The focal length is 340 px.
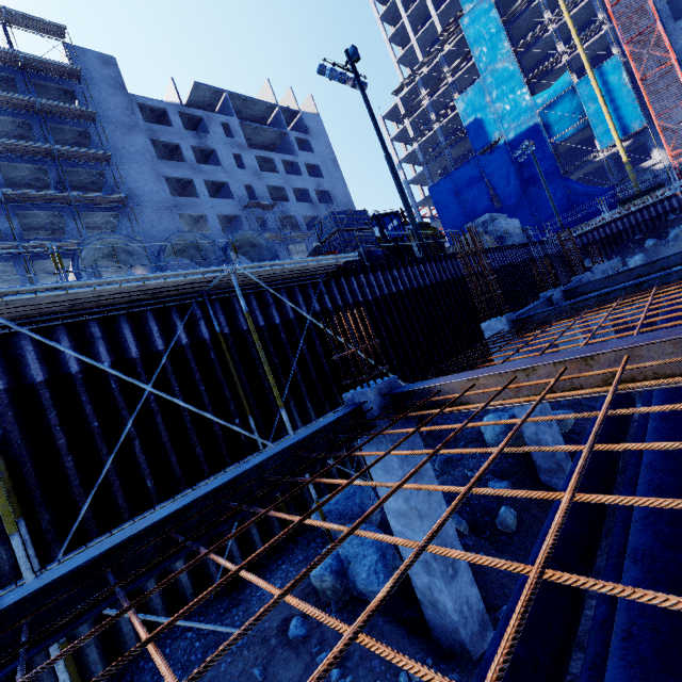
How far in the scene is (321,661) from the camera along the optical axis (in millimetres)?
4715

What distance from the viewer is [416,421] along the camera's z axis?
1185 cm

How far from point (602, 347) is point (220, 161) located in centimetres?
4411

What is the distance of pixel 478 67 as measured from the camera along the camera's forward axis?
145ft

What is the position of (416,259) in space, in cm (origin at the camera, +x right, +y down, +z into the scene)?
(324, -352, 1473)

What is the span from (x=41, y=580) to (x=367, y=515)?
245 cm

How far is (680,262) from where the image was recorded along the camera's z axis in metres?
9.52

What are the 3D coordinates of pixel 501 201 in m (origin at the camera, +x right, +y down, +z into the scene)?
(21.50, -18.64, 45.72)

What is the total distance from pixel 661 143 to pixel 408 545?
173 ft

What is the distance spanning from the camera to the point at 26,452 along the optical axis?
549cm

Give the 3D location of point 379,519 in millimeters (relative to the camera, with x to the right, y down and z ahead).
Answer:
(859, 3944, 7535)

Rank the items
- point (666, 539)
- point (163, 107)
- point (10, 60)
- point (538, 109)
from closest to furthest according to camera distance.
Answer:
point (666, 539) < point (10, 60) < point (163, 107) < point (538, 109)

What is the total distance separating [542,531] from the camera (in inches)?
195

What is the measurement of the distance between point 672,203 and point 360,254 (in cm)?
3529

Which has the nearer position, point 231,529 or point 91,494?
point 91,494

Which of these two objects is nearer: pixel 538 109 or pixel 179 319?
pixel 179 319

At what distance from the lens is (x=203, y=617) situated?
20.1 ft

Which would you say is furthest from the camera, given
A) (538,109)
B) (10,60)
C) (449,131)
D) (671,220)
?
(449,131)

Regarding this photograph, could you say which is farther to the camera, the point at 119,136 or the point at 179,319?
the point at 119,136

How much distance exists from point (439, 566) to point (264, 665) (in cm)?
300

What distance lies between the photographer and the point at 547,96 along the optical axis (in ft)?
131

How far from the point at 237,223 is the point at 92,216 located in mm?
14159

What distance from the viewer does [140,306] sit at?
7188mm
